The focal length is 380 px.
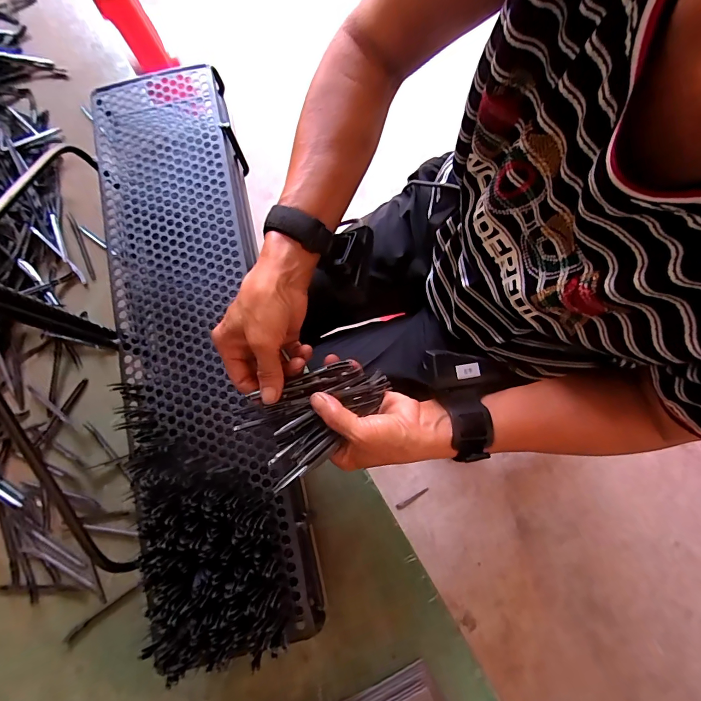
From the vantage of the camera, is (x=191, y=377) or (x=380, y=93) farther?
(x=191, y=377)

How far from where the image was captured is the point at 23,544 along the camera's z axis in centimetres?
42.6

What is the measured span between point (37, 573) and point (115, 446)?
15.3 centimetres

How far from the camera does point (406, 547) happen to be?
1.354 ft

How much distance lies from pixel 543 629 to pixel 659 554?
334 mm

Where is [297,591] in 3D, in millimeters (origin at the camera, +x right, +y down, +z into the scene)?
(-47, 216, 336)

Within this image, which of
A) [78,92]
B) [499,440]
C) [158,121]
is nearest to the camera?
[499,440]

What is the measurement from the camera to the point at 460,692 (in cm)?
37.0

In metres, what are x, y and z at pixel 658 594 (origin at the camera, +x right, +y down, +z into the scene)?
(0.750, 0.593, 0.883)

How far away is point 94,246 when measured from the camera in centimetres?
49.5

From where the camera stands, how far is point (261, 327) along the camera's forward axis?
0.975ft

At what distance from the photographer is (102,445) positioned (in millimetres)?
451

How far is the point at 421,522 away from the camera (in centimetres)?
94.4

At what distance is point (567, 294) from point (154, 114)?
1.513 feet

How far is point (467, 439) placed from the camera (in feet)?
1.019

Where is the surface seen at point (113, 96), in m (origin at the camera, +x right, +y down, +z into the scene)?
(-0.267, -0.286, 0.443)

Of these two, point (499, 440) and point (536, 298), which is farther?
point (499, 440)

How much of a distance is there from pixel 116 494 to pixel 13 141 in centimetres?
46.6

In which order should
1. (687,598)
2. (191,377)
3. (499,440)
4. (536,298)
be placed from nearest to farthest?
(536,298)
(499,440)
(191,377)
(687,598)

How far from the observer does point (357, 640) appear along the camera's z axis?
39.6cm

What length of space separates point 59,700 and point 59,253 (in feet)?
1.645

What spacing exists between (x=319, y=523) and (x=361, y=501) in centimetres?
5.4

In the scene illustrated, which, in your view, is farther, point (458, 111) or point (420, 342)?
point (458, 111)
